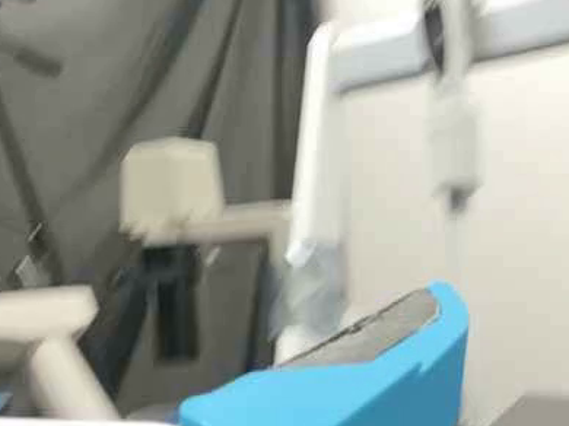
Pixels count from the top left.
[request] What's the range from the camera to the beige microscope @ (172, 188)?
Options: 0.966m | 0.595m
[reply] 0.595m
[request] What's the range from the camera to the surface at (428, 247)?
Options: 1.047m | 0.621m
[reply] 1.047m
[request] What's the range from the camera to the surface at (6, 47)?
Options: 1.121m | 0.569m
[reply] 1.121m
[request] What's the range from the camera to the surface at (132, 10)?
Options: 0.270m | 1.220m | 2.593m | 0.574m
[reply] 1.220m
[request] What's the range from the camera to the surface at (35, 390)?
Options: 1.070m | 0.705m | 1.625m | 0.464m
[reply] 0.705m
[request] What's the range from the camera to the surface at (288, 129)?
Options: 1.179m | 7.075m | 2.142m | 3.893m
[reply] 1.179m
